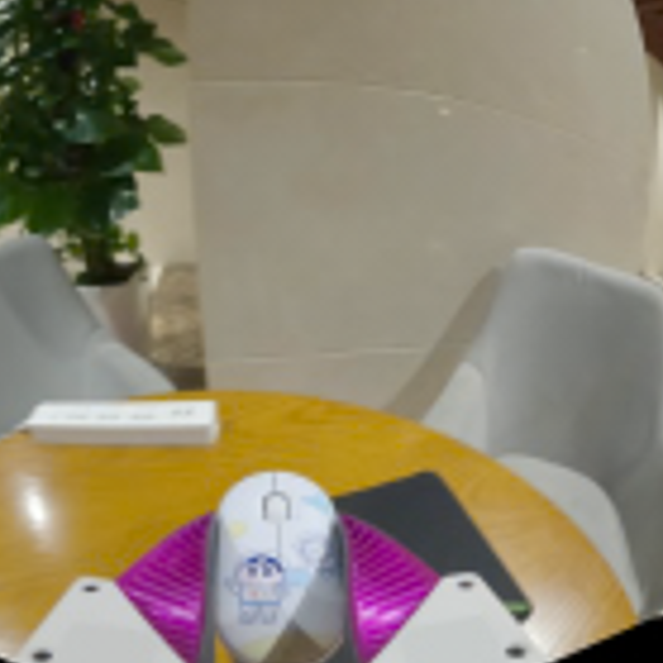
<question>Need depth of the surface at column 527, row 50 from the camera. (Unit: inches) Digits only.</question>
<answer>30.0</answer>
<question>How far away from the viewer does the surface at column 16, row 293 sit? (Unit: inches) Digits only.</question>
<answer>32.9</answer>
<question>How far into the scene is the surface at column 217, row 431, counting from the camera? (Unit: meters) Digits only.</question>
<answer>0.462</answer>
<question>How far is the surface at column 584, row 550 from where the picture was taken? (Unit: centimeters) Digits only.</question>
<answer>32.4</answer>
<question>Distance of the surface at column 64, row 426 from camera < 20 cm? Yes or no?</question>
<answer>No</answer>
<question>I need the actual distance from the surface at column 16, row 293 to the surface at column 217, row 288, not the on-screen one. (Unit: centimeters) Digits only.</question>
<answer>54.7</answer>
